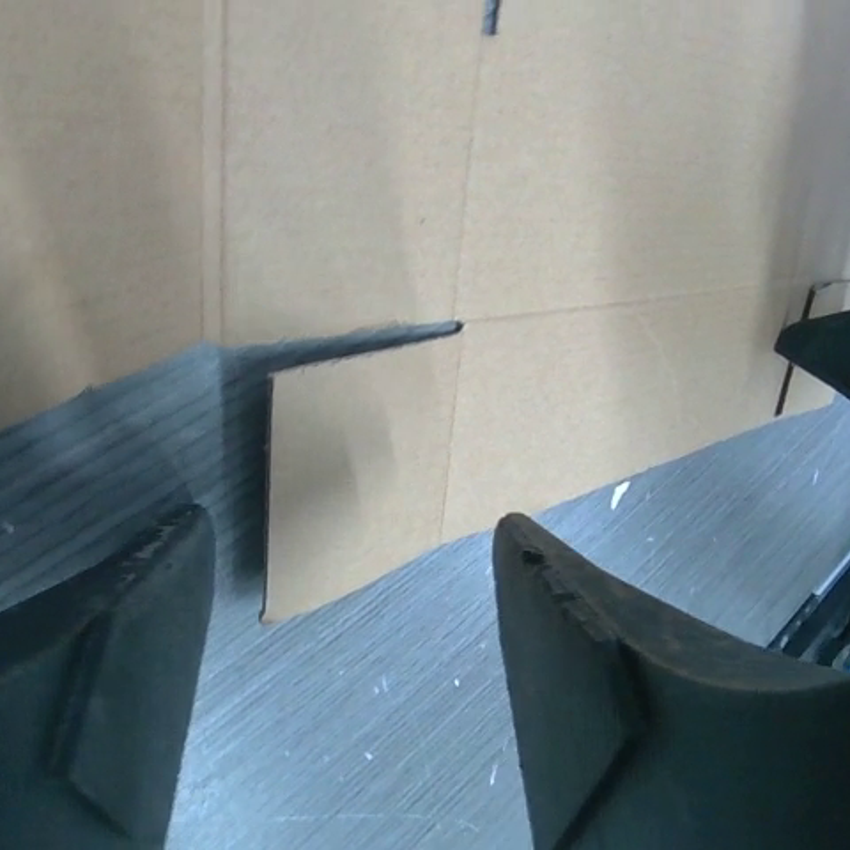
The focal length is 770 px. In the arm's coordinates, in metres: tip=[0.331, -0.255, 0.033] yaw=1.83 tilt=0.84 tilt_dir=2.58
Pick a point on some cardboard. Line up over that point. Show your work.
Cardboard: at (232, 172)
Going straight down, the gripper lands at: (302, 495)
Gap right in the image ≈ -0.013 m
Gap up in the image ≈ 0.064 m
Image right, in the arm's axes = (cos(yaw), sin(yaw)) = (cos(1.83), sin(1.83)) = (-0.256, 0.967)
Image up, in the arm's axes = (-sin(yaw), cos(yaw)) = (-0.967, -0.256)
Move = gap right × image right + gap up × image up = -0.013 × (-0.256, 0.967) + 0.064 × (-0.967, -0.256) = (-0.059, -0.029) m
Goal = tip + move = (0.331, -0.255) + (-0.059, -0.029) = (0.272, -0.284) m
Distance to move = √((-0.059)² + (-0.029)²) = 0.066 m
Lined up already (within 0.02 m)? 0.066 ≥ 0.02, so no
